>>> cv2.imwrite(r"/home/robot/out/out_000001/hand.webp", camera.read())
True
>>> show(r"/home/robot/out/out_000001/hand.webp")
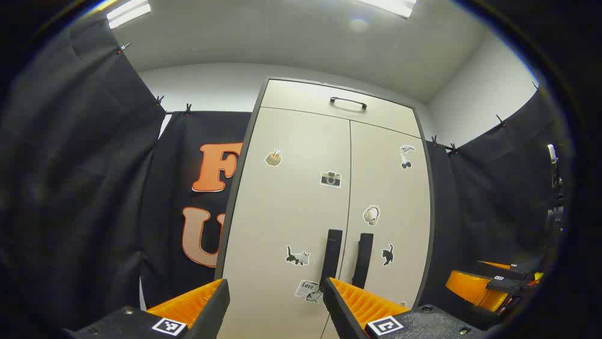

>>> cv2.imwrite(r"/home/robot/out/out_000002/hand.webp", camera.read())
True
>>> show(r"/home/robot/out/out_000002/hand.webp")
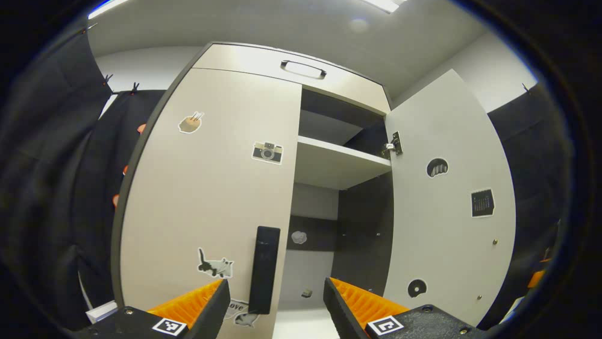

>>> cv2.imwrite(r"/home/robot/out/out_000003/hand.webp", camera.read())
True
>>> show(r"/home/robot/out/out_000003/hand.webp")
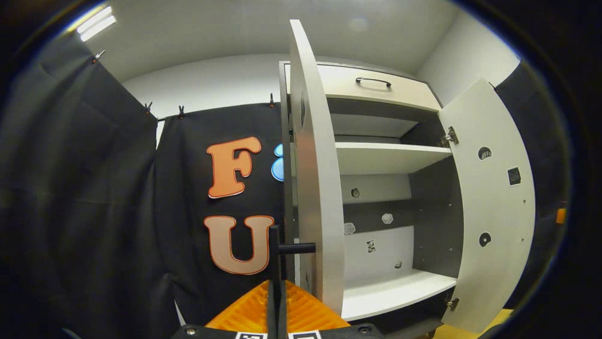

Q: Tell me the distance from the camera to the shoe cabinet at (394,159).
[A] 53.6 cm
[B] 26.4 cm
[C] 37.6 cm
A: A
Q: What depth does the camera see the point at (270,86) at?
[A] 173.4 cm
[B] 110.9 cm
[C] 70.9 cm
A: A
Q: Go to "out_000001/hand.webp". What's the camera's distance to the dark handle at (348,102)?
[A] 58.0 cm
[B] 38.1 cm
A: A
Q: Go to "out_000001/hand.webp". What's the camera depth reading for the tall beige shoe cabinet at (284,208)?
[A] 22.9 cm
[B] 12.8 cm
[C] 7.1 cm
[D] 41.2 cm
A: D
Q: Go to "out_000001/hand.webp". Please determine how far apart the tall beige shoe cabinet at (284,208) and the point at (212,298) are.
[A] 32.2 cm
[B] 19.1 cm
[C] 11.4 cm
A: A
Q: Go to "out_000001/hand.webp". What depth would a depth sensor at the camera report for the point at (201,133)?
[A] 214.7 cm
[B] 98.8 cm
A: B
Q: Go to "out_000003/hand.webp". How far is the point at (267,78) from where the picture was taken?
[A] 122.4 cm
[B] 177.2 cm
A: B
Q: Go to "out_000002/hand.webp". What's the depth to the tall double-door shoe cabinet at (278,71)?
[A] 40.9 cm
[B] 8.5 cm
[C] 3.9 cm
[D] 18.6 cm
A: A
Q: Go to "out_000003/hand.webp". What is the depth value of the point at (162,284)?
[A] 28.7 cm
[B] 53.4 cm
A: B
